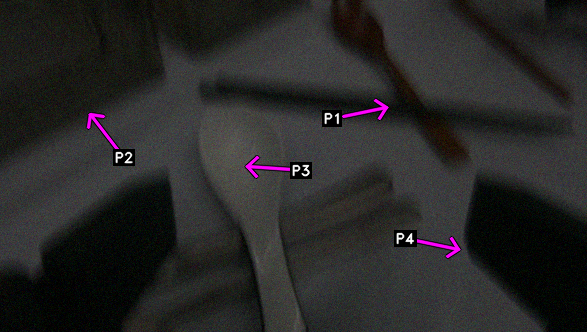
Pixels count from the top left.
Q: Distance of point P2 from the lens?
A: 6.8 in.
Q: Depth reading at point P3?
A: 5.9 in.
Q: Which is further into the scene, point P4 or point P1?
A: Point P1.
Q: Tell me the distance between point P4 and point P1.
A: 3.8 in.
